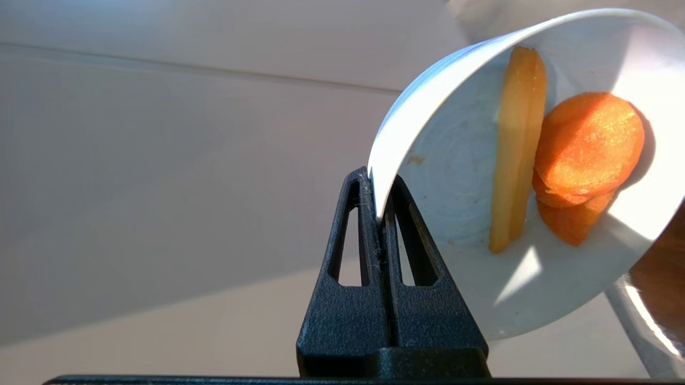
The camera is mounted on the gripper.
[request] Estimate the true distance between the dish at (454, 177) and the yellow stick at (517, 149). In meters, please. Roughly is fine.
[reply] About 0.03 m, straight-line.
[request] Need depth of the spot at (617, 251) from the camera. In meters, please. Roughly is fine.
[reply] It's about 0.15 m away.
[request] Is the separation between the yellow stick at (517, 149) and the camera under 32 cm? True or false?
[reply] true
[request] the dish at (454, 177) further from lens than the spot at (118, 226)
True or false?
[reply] false
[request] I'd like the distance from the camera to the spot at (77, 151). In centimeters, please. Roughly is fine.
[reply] 25 cm.
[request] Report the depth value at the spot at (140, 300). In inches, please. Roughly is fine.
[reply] Estimated at 9 in.
